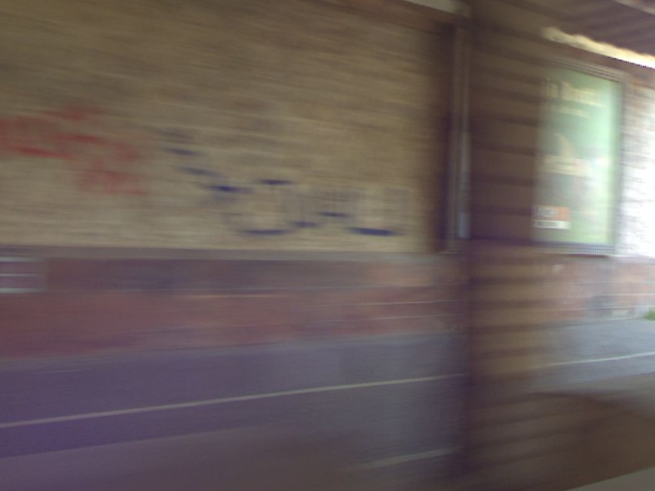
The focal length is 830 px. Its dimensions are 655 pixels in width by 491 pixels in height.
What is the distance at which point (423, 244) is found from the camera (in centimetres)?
1088

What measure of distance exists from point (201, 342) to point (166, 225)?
49.4 inches

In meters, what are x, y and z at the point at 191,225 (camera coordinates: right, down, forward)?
(-1.43, -0.20, 9.13)

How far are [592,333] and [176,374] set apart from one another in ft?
19.6

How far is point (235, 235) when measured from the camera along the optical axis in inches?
371

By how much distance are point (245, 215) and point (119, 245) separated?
1481mm

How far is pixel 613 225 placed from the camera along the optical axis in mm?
12811

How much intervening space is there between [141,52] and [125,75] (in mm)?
294

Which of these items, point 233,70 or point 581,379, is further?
point 233,70

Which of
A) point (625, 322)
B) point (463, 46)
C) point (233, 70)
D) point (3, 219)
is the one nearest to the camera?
point (463, 46)

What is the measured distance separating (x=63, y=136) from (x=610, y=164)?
27.1 ft

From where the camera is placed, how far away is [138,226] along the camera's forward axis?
8.84m

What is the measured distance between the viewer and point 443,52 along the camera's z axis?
3228 millimetres

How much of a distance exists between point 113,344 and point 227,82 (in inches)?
116

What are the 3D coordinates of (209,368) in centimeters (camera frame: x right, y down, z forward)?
(-105, 108, 773)

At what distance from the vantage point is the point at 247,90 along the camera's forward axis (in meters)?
9.43

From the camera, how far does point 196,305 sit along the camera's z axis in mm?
9010

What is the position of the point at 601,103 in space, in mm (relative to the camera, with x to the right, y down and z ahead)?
(4314, -2151, 12583)

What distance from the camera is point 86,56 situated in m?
8.51

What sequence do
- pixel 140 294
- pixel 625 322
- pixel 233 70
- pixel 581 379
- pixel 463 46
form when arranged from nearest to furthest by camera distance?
pixel 463 46 < pixel 581 379 < pixel 140 294 < pixel 233 70 < pixel 625 322

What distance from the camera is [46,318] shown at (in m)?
8.22

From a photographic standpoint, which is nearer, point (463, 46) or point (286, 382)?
point (463, 46)

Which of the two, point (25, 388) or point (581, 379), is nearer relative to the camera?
point (25, 388)
